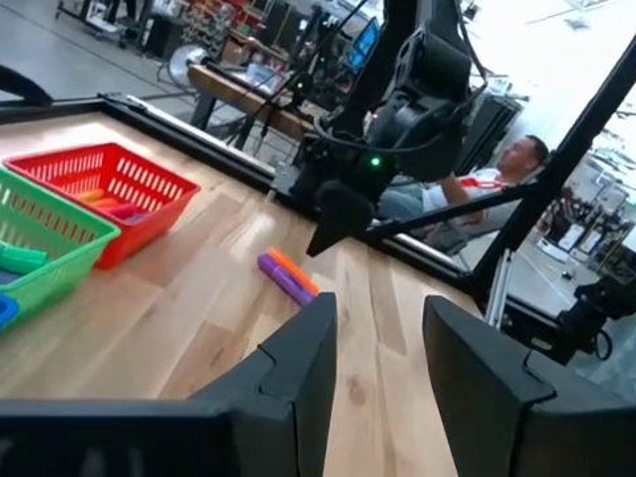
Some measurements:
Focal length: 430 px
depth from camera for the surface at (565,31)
398 cm or so.
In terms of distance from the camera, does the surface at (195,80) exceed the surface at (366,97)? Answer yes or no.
yes
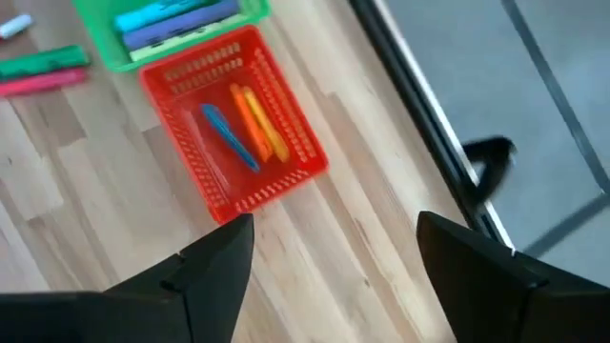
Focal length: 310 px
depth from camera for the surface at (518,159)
140 cm or so.
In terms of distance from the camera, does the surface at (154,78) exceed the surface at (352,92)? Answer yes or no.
no
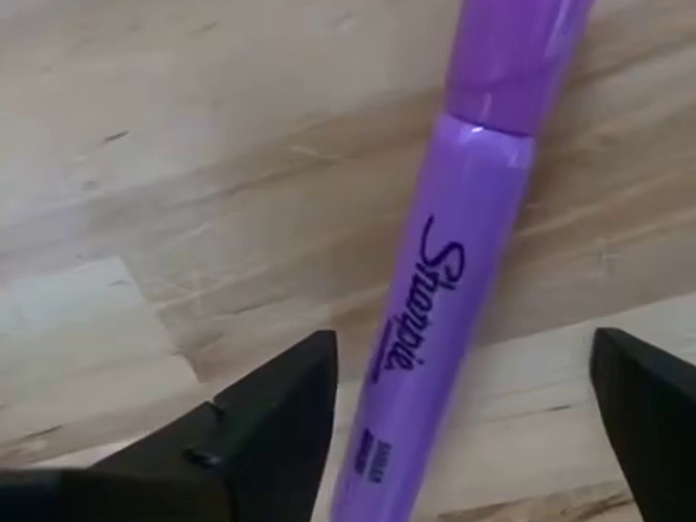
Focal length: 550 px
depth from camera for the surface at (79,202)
11 cm or so.
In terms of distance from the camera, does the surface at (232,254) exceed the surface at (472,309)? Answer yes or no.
yes
